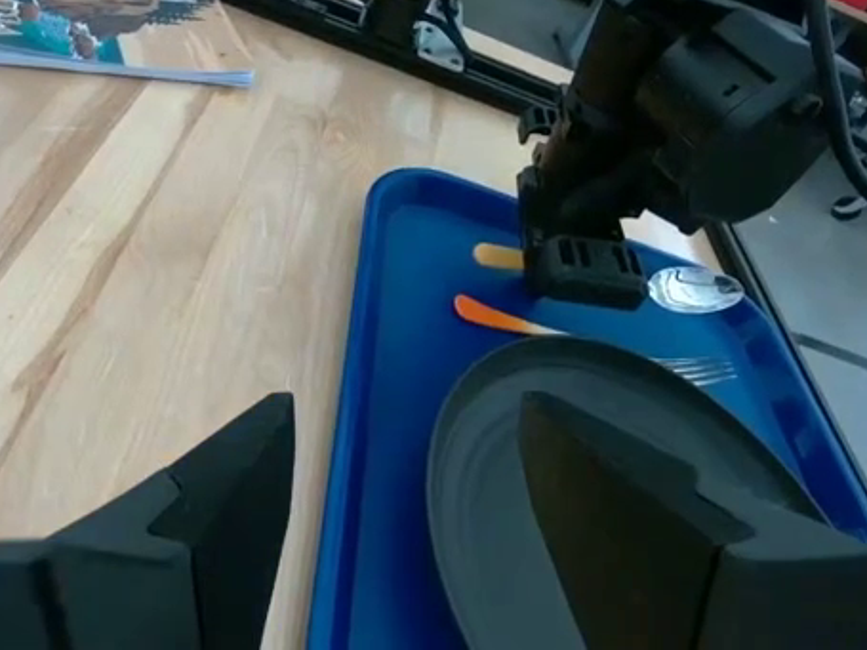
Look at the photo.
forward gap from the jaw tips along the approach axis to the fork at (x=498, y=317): 11.4 inches
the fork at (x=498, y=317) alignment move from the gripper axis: 3.6 inches right and 3.7 inches down
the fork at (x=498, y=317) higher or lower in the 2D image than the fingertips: higher
